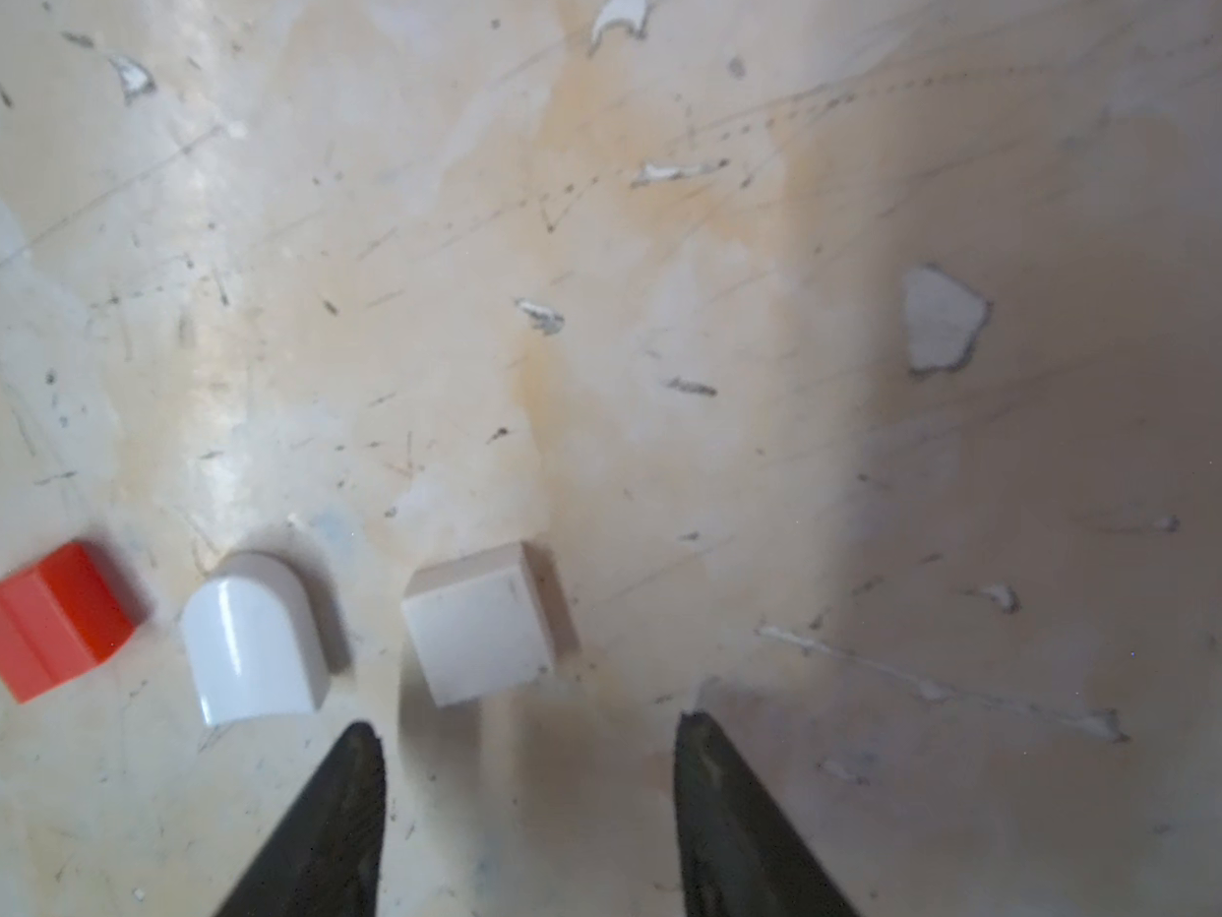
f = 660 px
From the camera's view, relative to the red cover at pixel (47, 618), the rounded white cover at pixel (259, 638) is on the right.
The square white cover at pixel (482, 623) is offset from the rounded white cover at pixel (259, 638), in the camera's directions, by 32 mm right, 3 mm up and 2 mm back.
